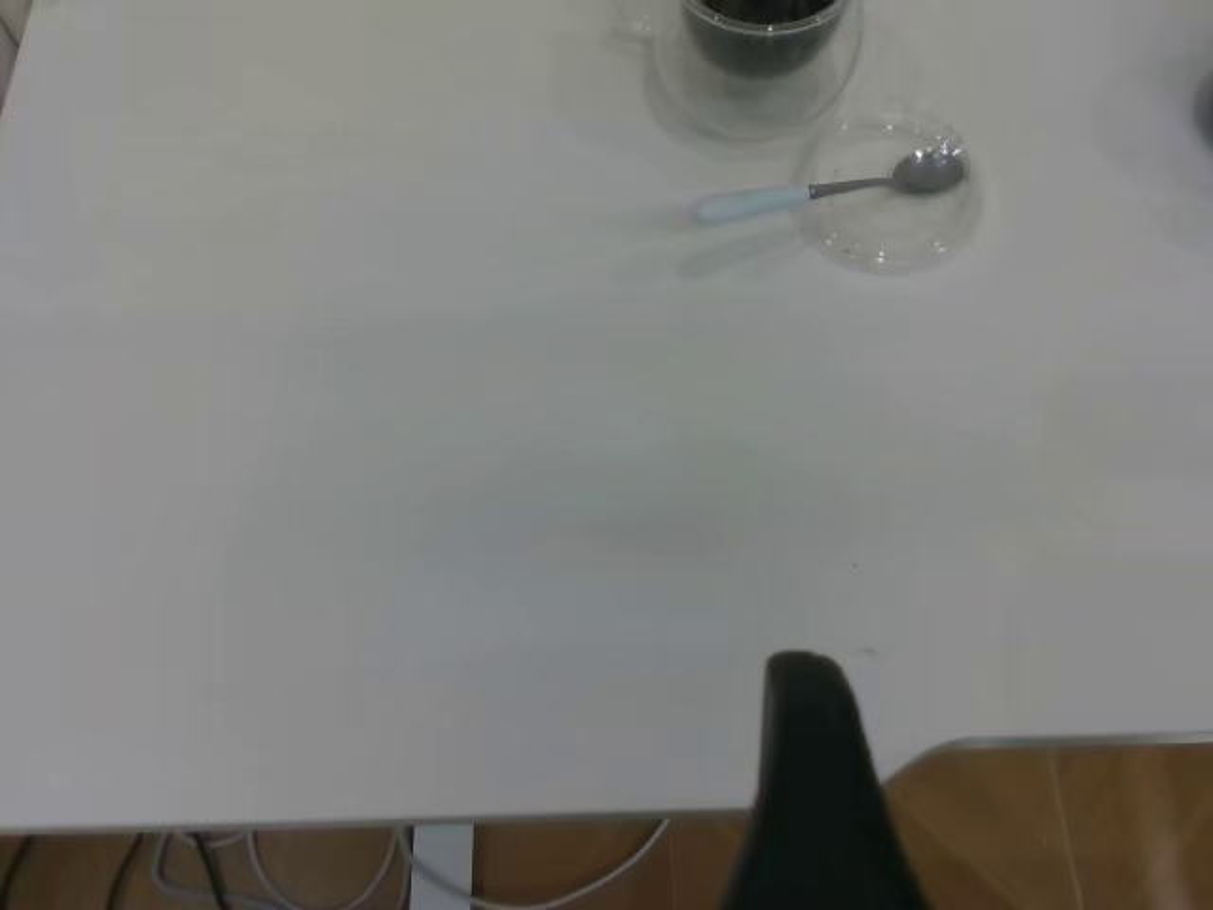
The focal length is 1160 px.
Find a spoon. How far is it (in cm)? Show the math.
Pixel: (929, 171)
Opposite edges: (692, 211), (963, 166)
Span in the image = √((963 - 692)² + (211 - 166)²) = 275 px
Actual span ≈ 13.3 cm
Depth = focal length · actual span / span in the image = 1160 · 13.3 / 275 = 56.1 cm
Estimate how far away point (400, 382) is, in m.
0.530
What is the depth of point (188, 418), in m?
0.524
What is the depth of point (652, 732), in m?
0.461
